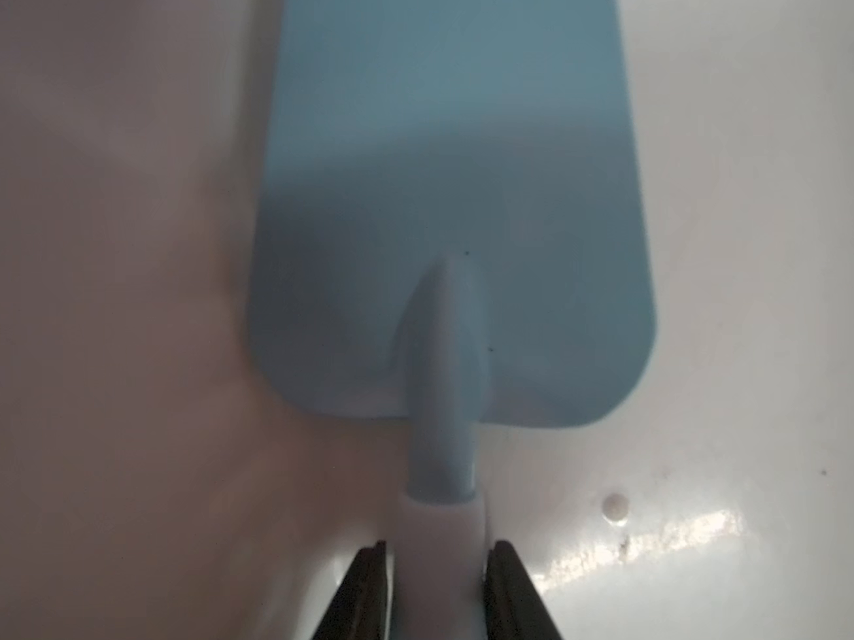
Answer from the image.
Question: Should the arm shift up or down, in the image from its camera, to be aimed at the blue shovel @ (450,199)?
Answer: Up

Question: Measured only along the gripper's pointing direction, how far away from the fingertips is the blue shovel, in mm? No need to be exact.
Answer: Approx. 28 millimetres

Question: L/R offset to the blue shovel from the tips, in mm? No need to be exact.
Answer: 3 millimetres to the right

